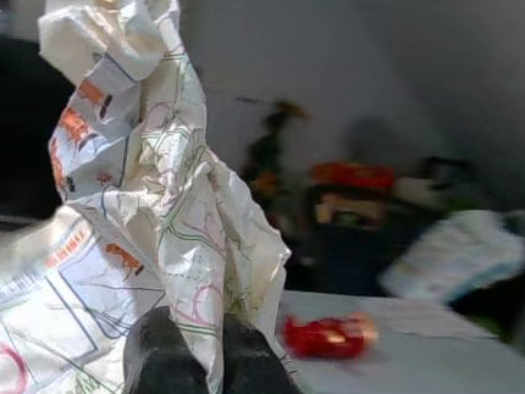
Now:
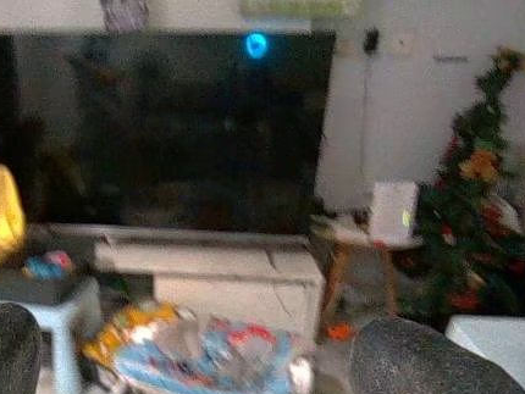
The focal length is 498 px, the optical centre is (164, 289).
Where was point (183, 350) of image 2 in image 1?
hidden
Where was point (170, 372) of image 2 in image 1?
hidden
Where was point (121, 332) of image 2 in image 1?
out of view
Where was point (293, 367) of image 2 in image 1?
hidden
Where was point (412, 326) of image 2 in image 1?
on the gripper
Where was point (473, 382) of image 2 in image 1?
on the gripper
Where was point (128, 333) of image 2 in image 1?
out of view
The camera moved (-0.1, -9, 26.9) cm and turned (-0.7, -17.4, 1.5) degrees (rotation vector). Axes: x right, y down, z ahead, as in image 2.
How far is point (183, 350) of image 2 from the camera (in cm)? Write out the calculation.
Match in image 1: hidden, so can't triangulate
Depth ~ 127.6 cm
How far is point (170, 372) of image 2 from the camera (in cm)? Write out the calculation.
Match in image 1: hidden, so can't triangulate
Depth ~ 109.6 cm
